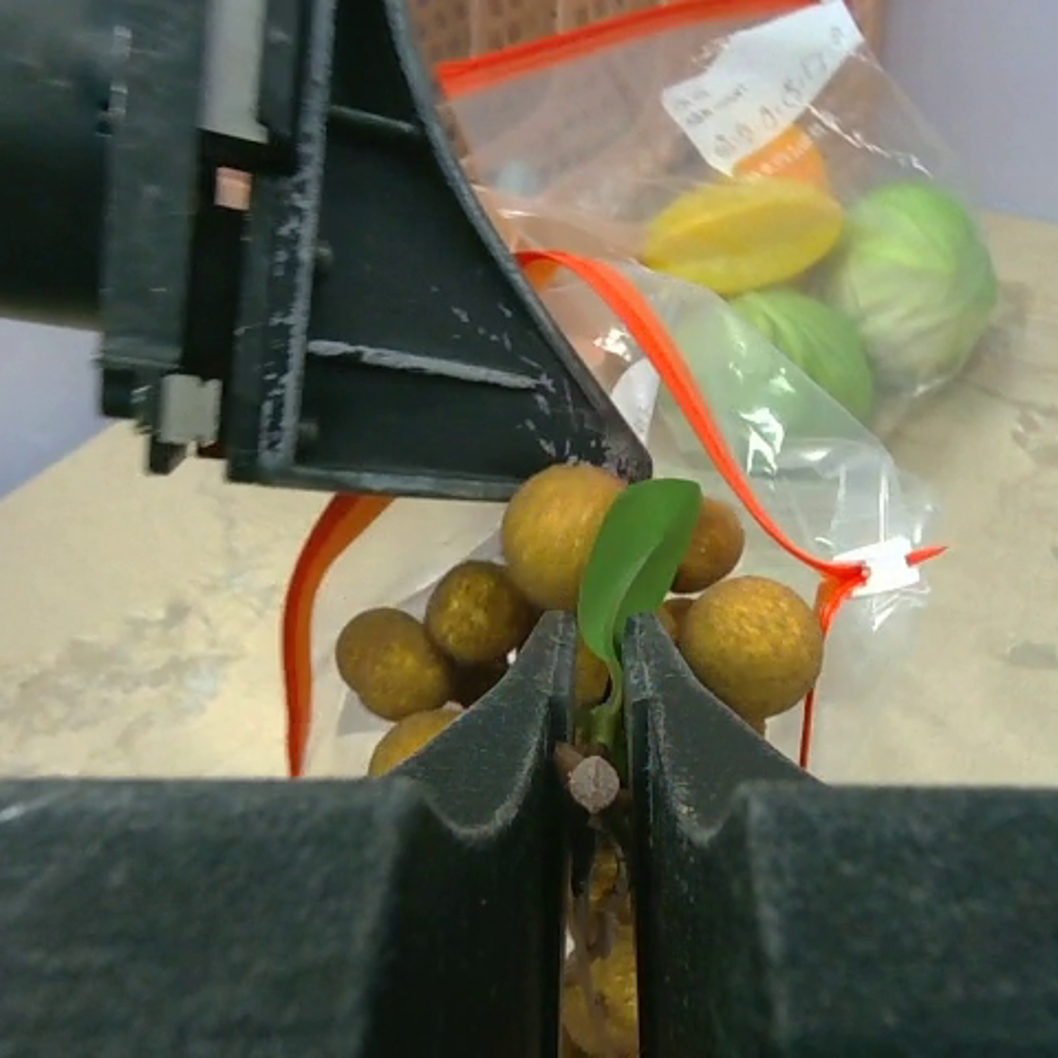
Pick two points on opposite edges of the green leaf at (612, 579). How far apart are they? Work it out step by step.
Actual size ≈ 1.5 cm
Opposite edges: (587, 569), (660, 600)
Size in the image = √((660 - 587)² + (600 - 569)²) = 79 px
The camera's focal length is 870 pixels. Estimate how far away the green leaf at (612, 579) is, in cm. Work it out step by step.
Distance from the camera = focal length × actual size / size in the image = 870 × 1.5 / 79 = 16.5 cm
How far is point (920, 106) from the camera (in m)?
0.577
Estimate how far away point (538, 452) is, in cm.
17.4
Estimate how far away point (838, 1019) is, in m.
0.031
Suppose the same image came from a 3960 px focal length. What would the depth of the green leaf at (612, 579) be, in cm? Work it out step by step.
Distance from the camera = focal length × actual size / size in the image = 3960 × 1.5 / 79 = 75.2 cm
